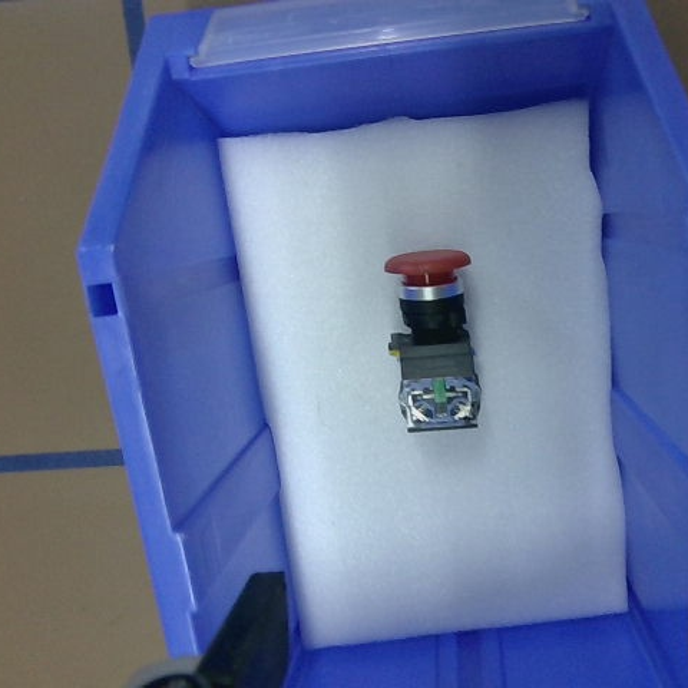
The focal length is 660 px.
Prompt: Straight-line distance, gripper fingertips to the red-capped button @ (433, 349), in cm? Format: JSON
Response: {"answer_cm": 14.2}

